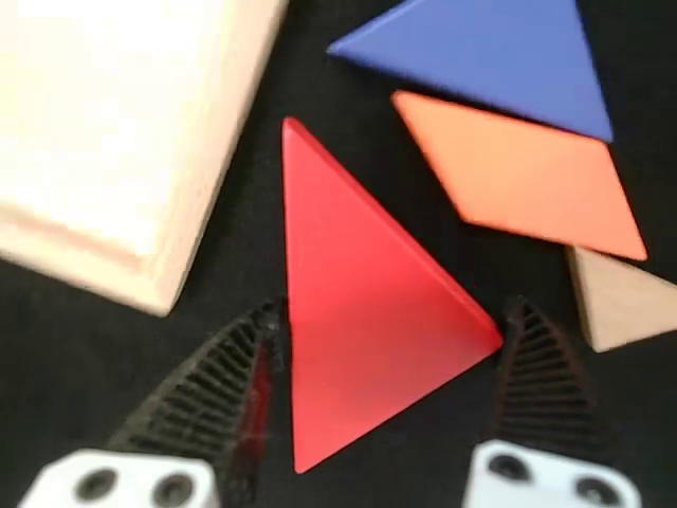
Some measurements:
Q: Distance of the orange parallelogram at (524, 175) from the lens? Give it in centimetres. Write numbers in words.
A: eleven centimetres
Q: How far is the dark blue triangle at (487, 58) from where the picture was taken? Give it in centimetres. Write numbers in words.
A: ten centimetres
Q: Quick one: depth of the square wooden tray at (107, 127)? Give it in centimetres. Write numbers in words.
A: twelve centimetres
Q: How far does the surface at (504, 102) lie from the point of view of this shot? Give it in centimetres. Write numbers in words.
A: eleven centimetres
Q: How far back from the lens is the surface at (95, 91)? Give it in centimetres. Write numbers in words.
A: eleven centimetres
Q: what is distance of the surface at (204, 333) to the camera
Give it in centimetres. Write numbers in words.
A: fourteen centimetres
